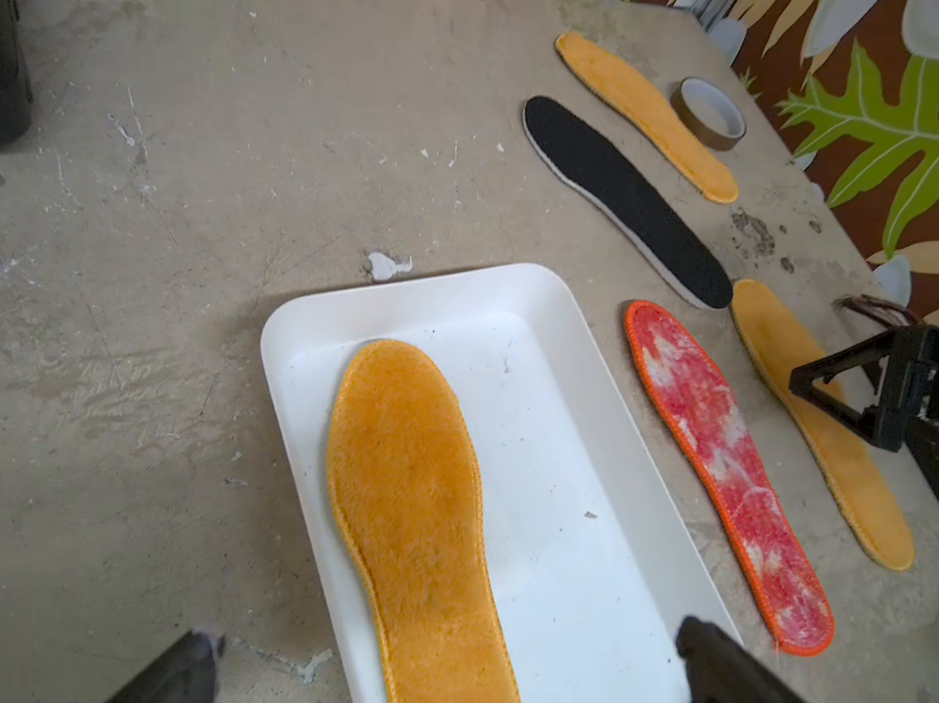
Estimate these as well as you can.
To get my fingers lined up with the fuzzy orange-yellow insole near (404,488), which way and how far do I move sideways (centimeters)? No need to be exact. Left by 3 cm.
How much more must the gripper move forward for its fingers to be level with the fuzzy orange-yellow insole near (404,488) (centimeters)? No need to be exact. 13 cm.
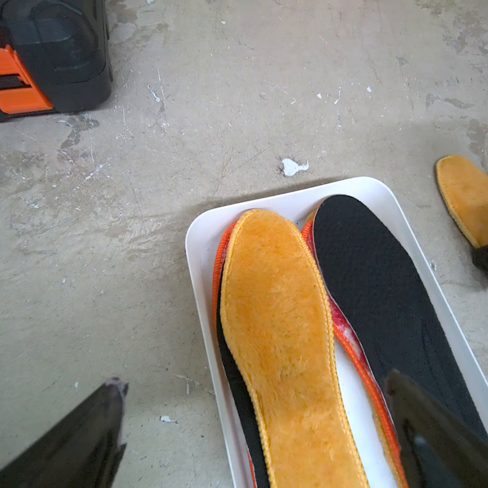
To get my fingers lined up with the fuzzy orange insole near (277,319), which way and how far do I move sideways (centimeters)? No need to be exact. Right by 1 cm.
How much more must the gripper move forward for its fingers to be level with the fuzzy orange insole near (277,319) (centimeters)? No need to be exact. 9 cm.
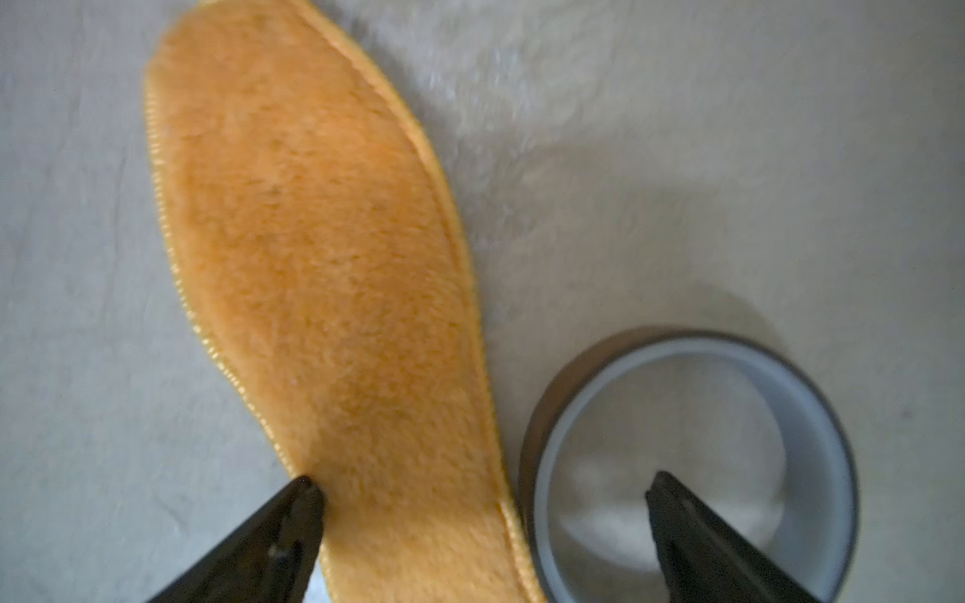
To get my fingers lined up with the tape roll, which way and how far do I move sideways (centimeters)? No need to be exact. Right by 9 cm.
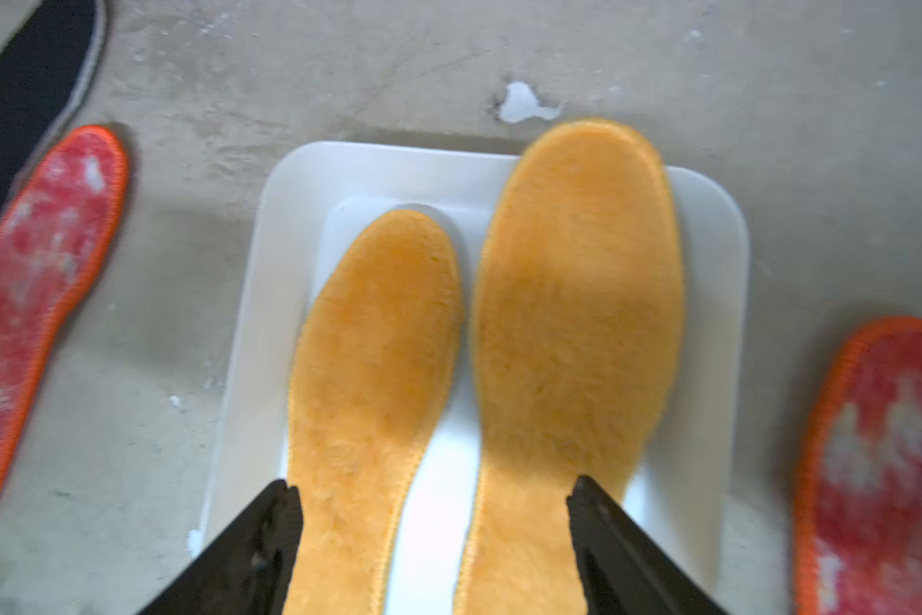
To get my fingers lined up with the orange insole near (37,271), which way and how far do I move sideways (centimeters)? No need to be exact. Left by 24 cm.
